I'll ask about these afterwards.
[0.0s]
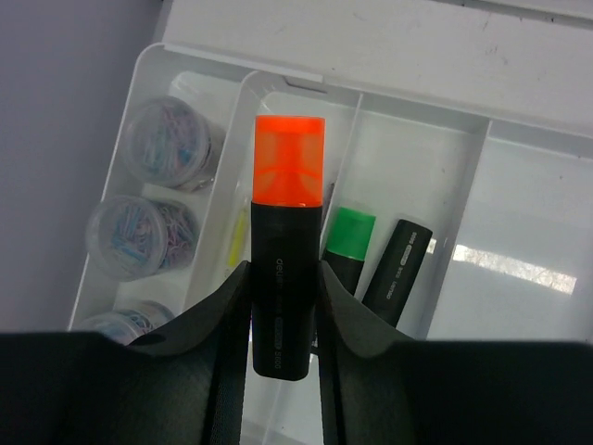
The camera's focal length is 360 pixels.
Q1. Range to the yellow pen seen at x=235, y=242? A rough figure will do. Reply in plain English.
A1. The yellow pen seen at x=235, y=242 sits 11in from the camera.

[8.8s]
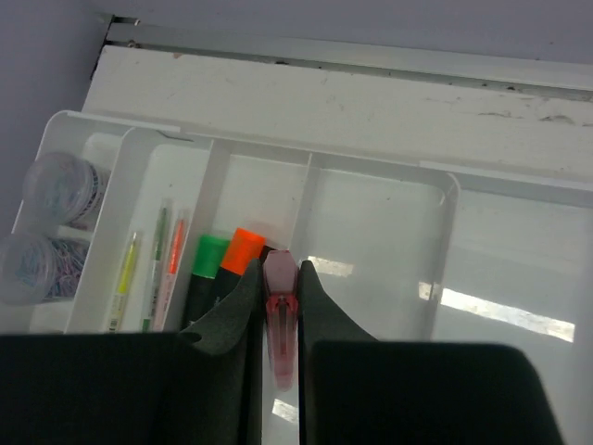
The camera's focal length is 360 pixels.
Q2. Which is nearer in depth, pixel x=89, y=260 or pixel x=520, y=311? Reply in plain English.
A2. Between pixel x=89, y=260 and pixel x=520, y=311, the one closer to the camera is pixel x=520, y=311.

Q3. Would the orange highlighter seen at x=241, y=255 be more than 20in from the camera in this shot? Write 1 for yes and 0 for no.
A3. 0

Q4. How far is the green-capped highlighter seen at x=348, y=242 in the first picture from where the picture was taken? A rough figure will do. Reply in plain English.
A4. Along the camera's viewing axis, the green-capped highlighter seen at x=348, y=242 in the first picture is 10in out.

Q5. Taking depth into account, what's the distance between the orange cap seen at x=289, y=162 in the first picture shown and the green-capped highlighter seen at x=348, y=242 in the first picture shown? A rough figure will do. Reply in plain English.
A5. Straight-line distance, the orange cap seen at x=289, y=162 in the first picture shown to the green-capped highlighter seen at x=348, y=242 in the first picture shown: 5in.

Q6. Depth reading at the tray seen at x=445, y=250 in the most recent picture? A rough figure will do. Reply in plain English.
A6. Measured from the camera, the tray seen at x=445, y=250 in the most recent picture is 9in away.

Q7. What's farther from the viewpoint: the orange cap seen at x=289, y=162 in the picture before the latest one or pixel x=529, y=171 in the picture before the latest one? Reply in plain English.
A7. Seen from the camera, of the orange cap seen at x=289, y=162 in the picture before the latest one and pixel x=529, y=171 in the picture before the latest one the further one is pixel x=529, y=171 in the picture before the latest one.

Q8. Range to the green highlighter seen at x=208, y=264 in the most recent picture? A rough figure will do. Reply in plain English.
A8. Relative to the camera, the green highlighter seen at x=208, y=264 in the most recent picture sits at a depth of 11in.

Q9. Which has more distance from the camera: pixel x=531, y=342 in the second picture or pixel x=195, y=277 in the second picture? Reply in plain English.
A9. Of pixel x=195, y=277 in the second picture and pixel x=531, y=342 in the second picture, the camera is farther from pixel x=195, y=277 in the second picture.

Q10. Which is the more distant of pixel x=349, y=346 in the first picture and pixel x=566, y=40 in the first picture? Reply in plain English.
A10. Comparing how far pixel x=349, y=346 in the first picture and pixel x=566, y=40 in the first picture are from the camera, the farther is pixel x=566, y=40 in the first picture.

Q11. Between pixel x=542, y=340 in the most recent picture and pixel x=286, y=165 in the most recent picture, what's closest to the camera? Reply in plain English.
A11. Looking at pixel x=542, y=340 in the most recent picture and pixel x=286, y=165 in the most recent picture, the camera sits closer to pixel x=542, y=340 in the most recent picture.

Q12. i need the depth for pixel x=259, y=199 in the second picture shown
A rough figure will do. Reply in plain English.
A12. The distance between the lens and pixel x=259, y=199 in the second picture shown is 12in.

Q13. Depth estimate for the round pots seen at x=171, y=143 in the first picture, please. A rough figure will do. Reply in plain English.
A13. As far as I can tell, the round pots seen at x=171, y=143 in the first picture is 10in from the camera.

